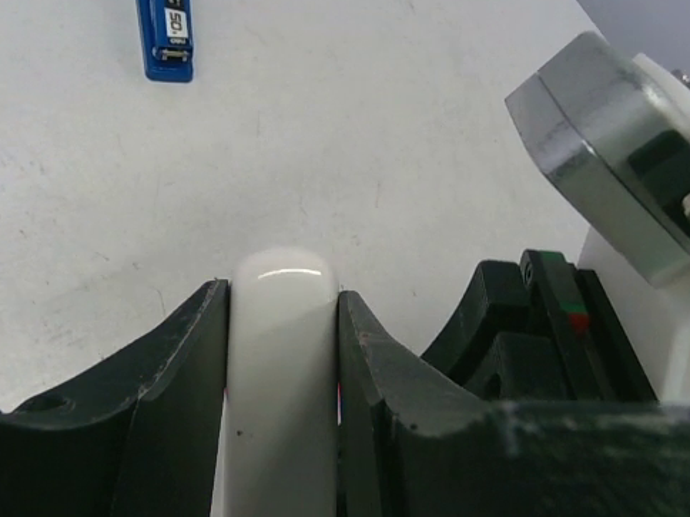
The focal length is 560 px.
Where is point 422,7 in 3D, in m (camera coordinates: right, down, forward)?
(0.072, -0.232, 0.514)

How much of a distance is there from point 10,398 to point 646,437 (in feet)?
0.997

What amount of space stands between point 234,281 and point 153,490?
0.059 meters

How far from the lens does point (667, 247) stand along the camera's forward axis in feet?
0.341

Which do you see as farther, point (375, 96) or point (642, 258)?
point (375, 96)

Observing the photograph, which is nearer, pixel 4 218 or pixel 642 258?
pixel 642 258

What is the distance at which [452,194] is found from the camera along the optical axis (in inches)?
17.36

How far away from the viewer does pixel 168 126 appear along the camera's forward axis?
1.182ft

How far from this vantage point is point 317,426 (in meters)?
0.125

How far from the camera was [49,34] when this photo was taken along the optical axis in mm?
348

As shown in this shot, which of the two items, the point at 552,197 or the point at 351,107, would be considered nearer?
the point at 351,107

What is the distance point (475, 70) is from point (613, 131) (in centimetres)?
44.6

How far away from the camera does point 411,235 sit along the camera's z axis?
1.343 ft

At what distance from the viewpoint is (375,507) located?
70 millimetres

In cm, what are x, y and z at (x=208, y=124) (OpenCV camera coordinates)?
(-9.3, -9.1, 37.3)

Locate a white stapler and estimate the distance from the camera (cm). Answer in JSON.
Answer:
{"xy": [285, 373], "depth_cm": 12.6}

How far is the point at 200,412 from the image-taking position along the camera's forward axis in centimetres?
11.1

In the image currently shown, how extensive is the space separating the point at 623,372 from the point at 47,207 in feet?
0.983
